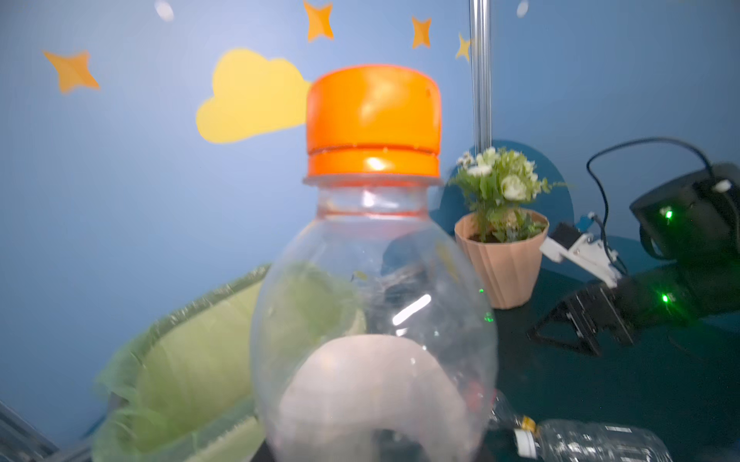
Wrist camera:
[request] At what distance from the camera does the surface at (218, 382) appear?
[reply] 405 millimetres from the camera.
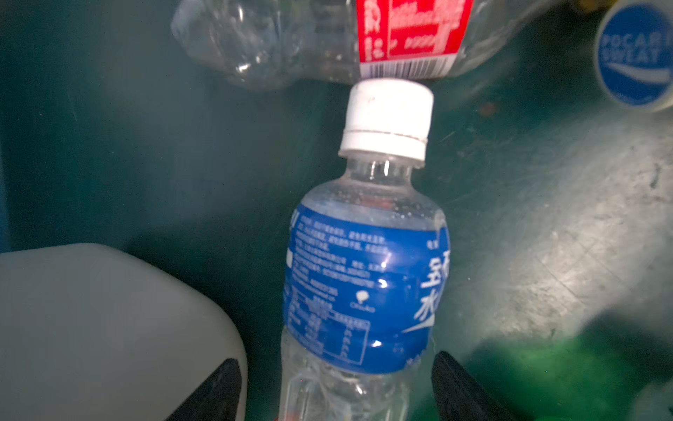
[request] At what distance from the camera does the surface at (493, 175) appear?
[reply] 106 millimetres from the camera.
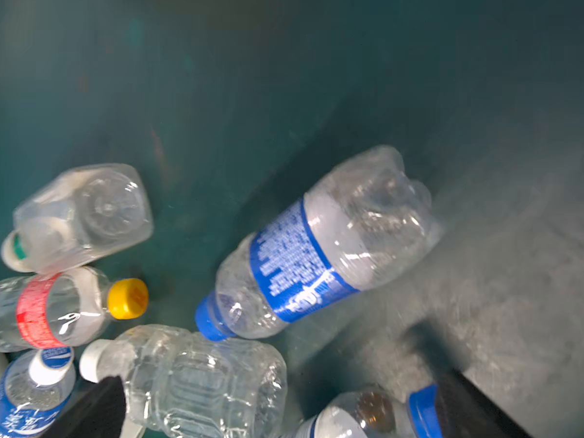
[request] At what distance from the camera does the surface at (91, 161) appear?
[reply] 274 millimetres from the camera.
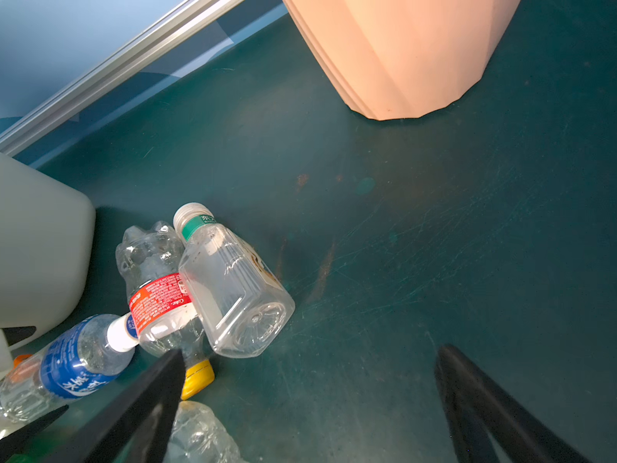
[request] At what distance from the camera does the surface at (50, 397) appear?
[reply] 283 millimetres from the camera.
